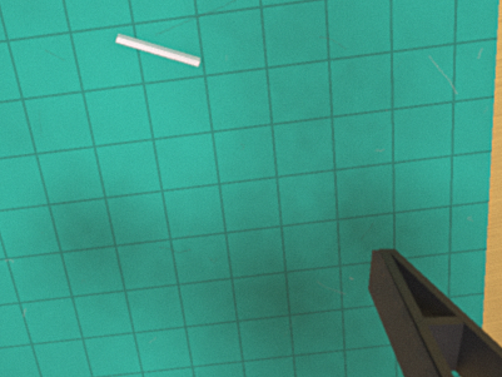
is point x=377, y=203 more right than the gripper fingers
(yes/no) Yes.
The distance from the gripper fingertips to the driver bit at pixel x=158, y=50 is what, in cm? About 12.3 centimetres from the driver bit at pixel x=158, y=50.
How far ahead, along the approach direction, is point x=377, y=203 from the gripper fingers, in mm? 122 millimetres.
